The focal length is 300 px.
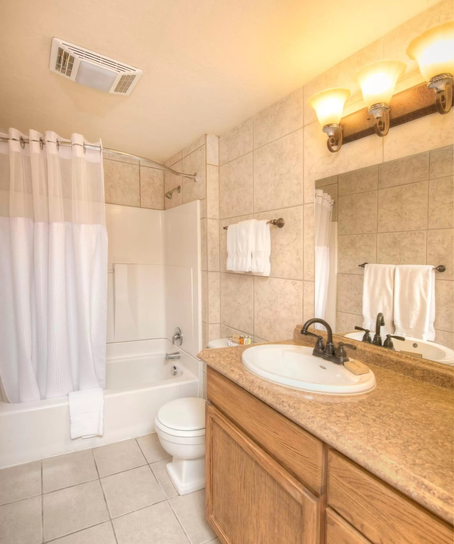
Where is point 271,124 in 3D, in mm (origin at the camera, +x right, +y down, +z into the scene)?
(270, -900, 1844)

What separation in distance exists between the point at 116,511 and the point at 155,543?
0.97 ft

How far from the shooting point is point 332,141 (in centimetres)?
144

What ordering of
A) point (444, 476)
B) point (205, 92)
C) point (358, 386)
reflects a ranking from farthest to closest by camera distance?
point (205, 92) → point (358, 386) → point (444, 476)

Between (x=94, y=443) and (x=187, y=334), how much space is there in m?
1.01

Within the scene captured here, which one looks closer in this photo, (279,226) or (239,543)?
(239,543)

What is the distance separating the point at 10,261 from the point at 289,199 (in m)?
1.76

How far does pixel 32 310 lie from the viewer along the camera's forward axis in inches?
77.2

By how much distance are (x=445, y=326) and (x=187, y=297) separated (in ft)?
6.25

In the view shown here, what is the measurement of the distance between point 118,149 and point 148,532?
2.74 m

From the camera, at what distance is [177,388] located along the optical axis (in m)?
2.29

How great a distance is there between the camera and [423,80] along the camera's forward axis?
3.72 ft

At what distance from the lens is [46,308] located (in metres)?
1.97

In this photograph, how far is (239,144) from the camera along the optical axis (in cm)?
212

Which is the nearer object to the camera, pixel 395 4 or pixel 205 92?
pixel 395 4

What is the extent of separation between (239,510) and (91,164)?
209 centimetres

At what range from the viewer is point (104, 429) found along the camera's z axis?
2094 millimetres

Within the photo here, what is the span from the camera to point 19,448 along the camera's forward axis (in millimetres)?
1870

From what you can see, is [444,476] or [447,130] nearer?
[444,476]

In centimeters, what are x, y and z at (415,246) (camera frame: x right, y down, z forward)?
(72, -10, 115)

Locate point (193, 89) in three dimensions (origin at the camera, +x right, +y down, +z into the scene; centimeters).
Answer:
(-19, -104, 173)

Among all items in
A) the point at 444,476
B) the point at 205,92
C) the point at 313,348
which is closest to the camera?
the point at 444,476

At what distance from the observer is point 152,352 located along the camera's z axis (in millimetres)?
3000
